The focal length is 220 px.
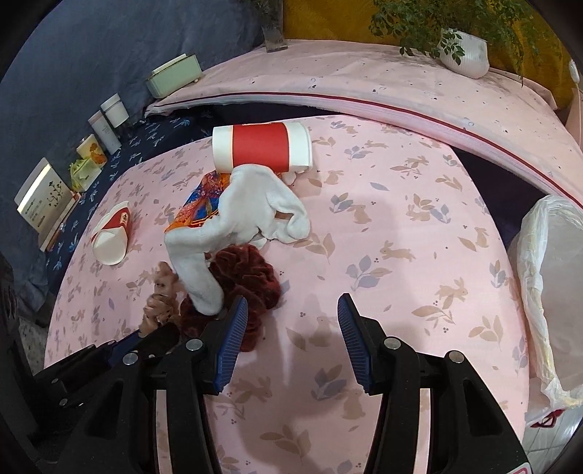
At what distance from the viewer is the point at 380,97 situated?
252mm

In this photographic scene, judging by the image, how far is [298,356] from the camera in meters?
0.141

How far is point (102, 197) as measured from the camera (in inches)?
16.31

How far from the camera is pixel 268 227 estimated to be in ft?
0.624

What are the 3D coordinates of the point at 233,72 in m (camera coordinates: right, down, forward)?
(-0.190, -0.545, 0.541)

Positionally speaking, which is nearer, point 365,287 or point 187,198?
point 365,287

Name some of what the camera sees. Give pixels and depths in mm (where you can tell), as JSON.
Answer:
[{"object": "white plastic bag", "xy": [546, 273]}, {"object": "potted plant", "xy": [463, 51]}, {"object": "red scrunchie", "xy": [247, 273], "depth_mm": 152}, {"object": "pink folded cover", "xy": [363, 84], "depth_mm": 268}]

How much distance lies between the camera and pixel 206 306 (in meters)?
0.139

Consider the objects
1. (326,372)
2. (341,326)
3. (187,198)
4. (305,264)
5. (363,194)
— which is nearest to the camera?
(341,326)

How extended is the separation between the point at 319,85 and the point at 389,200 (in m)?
0.241

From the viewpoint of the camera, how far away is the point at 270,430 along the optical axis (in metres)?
0.114

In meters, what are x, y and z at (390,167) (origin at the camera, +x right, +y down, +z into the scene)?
(0.106, -0.085, 0.220)

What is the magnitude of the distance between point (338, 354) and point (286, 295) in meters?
0.059

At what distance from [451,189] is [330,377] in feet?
0.685

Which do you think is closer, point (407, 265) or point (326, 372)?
point (326, 372)

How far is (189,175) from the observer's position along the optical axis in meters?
0.286

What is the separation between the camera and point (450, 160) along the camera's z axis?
21.3cm

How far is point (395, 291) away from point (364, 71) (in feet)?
1.420
